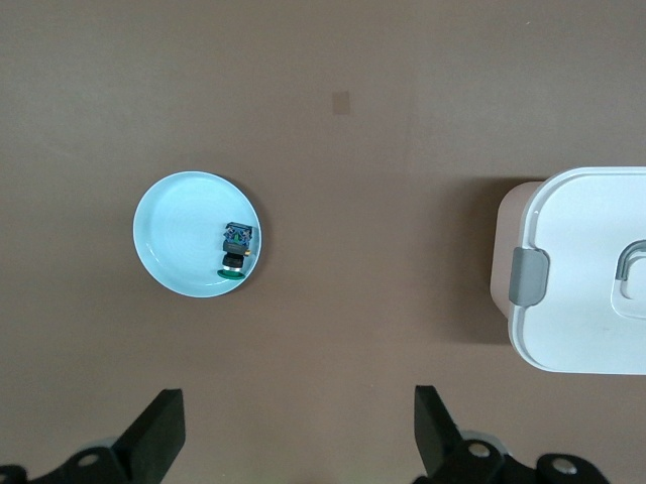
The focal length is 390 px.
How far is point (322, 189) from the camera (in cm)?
55.9
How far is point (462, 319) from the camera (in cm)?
60.0
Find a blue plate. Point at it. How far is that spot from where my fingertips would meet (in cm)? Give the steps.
Where the fingertips would meet: at (301, 394), depth ≈ 16.4 cm
Blue plate: at (183, 216), depth ≈ 56.8 cm
Ahead = object depth − fingertip depth = 56.8 − 16.4 = 40.4 cm
Right of the fingertips ≈ -19.8 cm
Down from the fingertips ≈ -10.6 cm
Straight-line distance = √(ahead² + right² + down²) = √(40.4² + (-19.8)² + (-10.6)²) = 46.2 cm
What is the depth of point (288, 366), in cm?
62.3
